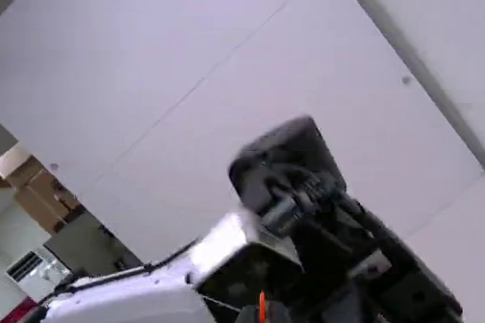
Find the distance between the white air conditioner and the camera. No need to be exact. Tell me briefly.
That's 198 inches.
